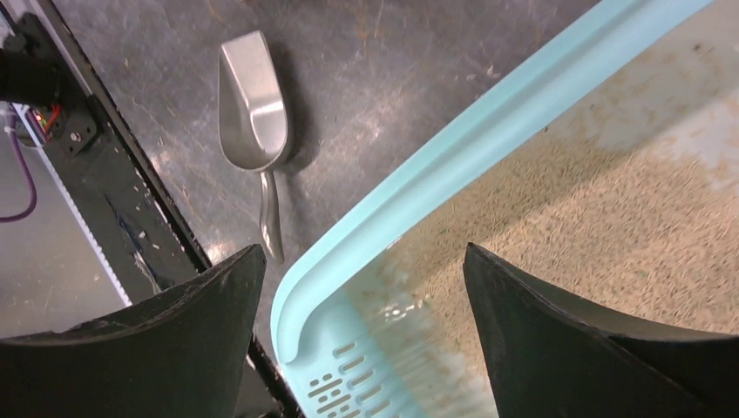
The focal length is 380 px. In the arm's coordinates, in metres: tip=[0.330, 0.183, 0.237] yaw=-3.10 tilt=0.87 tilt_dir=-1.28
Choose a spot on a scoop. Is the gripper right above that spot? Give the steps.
Scoop: pixel (253, 115)
Where the gripper would land: (404, 230)
Offset right in the picture ≈ -0.194 m
Offset up in the picture ≈ 0.109 m
Picture right, in the arm's axes = (cos(yaw), sin(yaw)) = (cos(-3.10), sin(-3.10)) = (-0.999, -0.042)
Picture up, in the arm's axes = (-sin(yaw), cos(yaw)) = (0.042, -0.999)
Move = offset right · picture right + offset up · picture up = -0.194 · (-0.999, -0.042) + 0.109 · (0.042, -0.999) = (0.198, -0.101) m
New position = tip + move = (0.330, 0.183) + (0.198, -0.101) = (0.528, 0.082) m
Length of the move = √(0.198² + (-0.101)²) = 0.222 m
Lined up (within 0.02 m)? 0.222 ≥ 0.02, so no
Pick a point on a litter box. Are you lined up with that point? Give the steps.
Litter box: pixel (352, 379)
Where the gripper would land: (404, 230)
Offset right in the picture ≈ -0.049 m
Offset up in the picture ≈ -0.122 m
Picture right, in the arm's axes = (cos(yaw), sin(yaw)) = (cos(-3.10), sin(-3.10)) = (-0.999, -0.042)
Picture up, in the arm's axes = (-sin(yaw), cos(yaw)) = (0.042, -0.999)
Move = offset right · picture right + offset up · picture up = -0.049 · (-0.999, -0.042) + (-0.122) · (0.042, -0.999) = (0.044, 0.124) m
New position = tip + move = (0.330, 0.183) + (0.044, 0.124) = (0.374, 0.307) m
Length of the move = √(0.044² + 0.124²) = 0.132 m
Lined up (within 0.02 m)? 0.132 ≥ 0.02, so no
